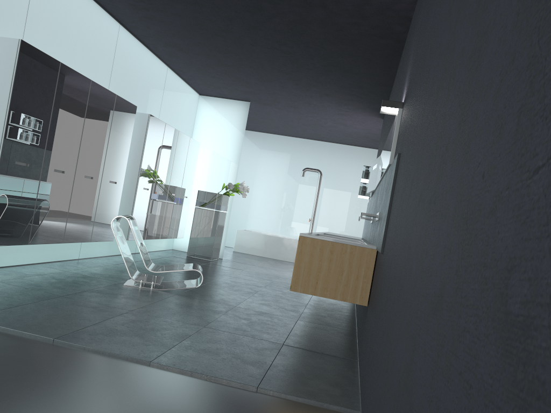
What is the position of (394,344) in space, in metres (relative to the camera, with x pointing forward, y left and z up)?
(2.12, -0.53, -0.57)

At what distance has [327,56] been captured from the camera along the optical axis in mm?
7375

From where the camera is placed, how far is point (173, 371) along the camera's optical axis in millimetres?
3406

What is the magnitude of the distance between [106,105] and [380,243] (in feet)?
15.5

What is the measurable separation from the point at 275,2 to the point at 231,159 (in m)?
5.68

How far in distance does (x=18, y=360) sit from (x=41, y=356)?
0.17 m

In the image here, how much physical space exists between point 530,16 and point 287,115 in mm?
11334

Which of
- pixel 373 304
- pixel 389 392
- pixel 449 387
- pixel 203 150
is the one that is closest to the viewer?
pixel 449 387

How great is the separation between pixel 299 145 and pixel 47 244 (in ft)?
31.2

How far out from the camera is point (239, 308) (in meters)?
5.88

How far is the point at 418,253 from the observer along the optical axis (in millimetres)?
1864

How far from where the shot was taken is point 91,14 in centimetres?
676

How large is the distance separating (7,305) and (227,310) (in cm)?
235

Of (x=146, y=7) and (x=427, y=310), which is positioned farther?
(x=146, y=7)

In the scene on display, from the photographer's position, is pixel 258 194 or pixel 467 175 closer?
pixel 467 175

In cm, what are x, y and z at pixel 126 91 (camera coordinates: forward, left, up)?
(807, 253, 213)

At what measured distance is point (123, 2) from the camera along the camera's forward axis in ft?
22.0

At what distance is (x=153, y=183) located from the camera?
8802 mm

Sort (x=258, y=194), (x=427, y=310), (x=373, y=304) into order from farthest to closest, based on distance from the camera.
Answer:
(x=258, y=194) → (x=373, y=304) → (x=427, y=310)

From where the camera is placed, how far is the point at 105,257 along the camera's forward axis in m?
8.27

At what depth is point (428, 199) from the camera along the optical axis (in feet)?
6.14

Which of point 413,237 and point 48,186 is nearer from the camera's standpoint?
point 413,237

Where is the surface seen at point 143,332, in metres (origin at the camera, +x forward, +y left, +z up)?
(4.17, 1.15, -1.01)
